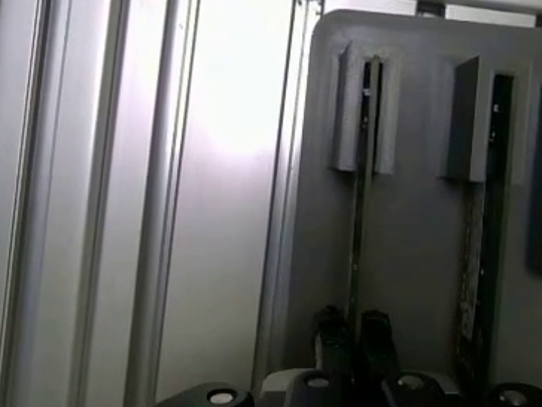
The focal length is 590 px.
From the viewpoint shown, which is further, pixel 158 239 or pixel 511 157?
pixel 158 239

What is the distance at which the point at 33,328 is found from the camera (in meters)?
0.193

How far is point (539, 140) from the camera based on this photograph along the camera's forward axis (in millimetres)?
172

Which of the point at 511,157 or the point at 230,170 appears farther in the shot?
the point at 230,170

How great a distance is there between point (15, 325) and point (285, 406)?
0.122 meters

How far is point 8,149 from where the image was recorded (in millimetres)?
188

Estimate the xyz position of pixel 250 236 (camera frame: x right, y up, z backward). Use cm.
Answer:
(-0.6, -1.0, -19.0)

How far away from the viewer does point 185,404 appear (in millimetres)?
100

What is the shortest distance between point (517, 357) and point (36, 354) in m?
0.151

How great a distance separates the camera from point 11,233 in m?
0.190

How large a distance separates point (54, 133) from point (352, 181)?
9.5 cm

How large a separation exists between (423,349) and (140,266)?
93 millimetres

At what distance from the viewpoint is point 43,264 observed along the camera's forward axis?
0.191 metres

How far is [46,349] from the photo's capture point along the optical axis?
19.2cm

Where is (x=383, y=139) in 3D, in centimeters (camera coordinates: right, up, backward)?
(3.0, 1.7, -15.4)

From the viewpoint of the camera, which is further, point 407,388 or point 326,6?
point 326,6

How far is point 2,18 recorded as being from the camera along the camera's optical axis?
18.5 centimetres

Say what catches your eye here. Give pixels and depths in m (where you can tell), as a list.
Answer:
- slotted ram [359,199]
- grey holder [413,240]: 0.179 m
